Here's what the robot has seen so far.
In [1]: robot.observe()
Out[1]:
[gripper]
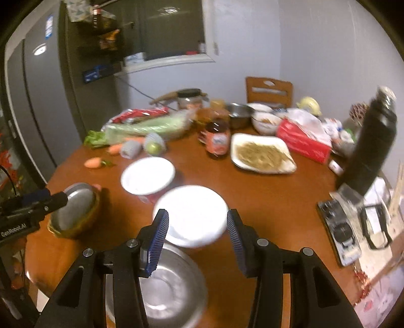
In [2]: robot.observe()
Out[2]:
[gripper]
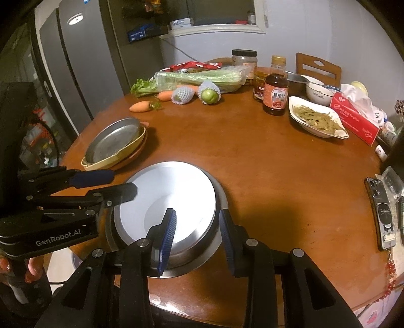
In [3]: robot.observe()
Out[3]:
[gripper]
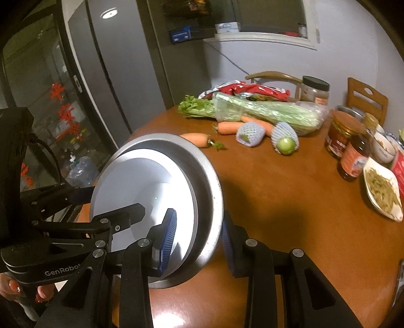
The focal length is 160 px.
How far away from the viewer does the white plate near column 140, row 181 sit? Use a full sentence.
The white plate near column 140, row 181 sits 5.9 inches from the camera.

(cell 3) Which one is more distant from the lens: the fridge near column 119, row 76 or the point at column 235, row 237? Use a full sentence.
Looking at the fridge near column 119, row 76 and the point at column 235, row 237, the one further back is the fridge near column 119, row 76.

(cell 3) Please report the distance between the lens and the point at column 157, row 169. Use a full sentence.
The depth of the point at column 157, row 169 is 5.4 inches.

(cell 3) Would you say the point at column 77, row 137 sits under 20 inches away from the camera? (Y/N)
N

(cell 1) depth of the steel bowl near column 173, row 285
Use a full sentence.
The image puts the steel bowl near column 173, row 285 at a depth of 7.2 inches.

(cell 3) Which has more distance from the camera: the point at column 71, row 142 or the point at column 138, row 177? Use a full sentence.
Comparing the point at column 71, row 142 and the point at column 138, row 177, the more distant object is the point at column 71, row 142.

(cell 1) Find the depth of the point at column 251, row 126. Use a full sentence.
The point at column 251, row 126 is at a depth of 21.9 inches.

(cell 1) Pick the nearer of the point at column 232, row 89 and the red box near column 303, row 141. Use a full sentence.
For the point at column 232, row 89 versus the red box near column 303, row 141, closer to the camera is the red box near column 303, row 141.

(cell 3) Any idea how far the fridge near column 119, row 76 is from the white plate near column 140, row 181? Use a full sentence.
A string stretched from the fridge near column 119, row 76 to the white plate near column 140, row 181 would measure 41.0 inches.

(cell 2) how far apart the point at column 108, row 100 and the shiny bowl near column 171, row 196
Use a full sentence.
Going straight from the point at column 108, row 100 to the shiny bowl near column 171, row 196 covers 43.4 inches.

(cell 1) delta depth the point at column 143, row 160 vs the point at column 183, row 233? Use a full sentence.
Relative to the point at column 183, row 233, the point at column 143, row 160 is further back by 5.1 inches.

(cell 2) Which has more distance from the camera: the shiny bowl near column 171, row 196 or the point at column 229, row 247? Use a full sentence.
Of the point at column 229, row 247 and the shiny bowl near column 171, row 196, the more remote from the camera is the shiny bowl near column 171, row 196.

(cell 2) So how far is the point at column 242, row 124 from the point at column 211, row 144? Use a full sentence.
The estimated distance from the point at column 211, row 144 to the point at column 242, row 124 is 3.8 inches.

